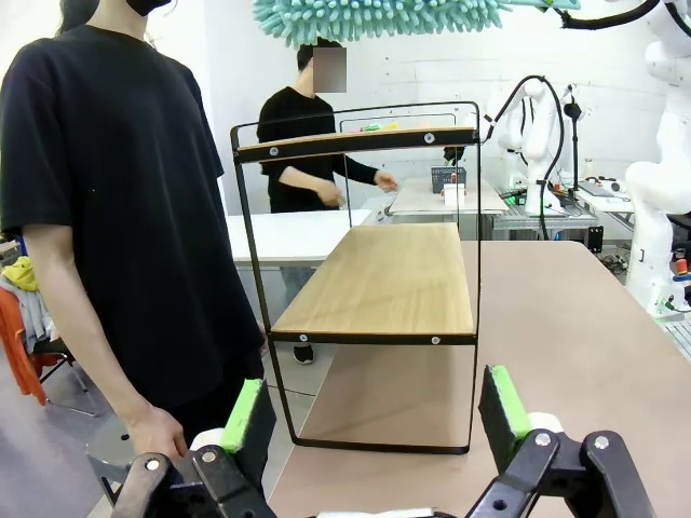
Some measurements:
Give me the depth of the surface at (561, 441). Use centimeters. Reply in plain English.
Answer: The surface at (561, 441) is at a depth of 9.2 cm.
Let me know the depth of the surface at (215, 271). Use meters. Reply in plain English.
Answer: The surface at (215, 271) sits 0.631 m from the camera.
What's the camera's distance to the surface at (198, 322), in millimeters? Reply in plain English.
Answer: In this image, the depth of the surface at (198, 322) is roughly 566 mm.
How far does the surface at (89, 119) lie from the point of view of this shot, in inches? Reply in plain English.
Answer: From the lens, the surface at (89, 119) is about 15.0 in away.
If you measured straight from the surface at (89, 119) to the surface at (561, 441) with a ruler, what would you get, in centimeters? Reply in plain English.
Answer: distance from the surface at (89, 119) to the surface at (561, 441) is roughly 54.6 cm
